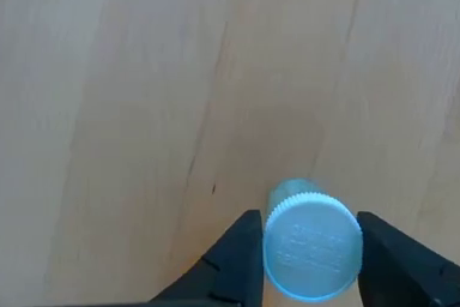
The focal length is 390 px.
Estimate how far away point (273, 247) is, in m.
0.094
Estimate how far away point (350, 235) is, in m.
0.094
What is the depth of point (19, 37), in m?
0.146
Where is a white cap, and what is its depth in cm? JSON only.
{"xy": [312, 239], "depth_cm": 9.4}
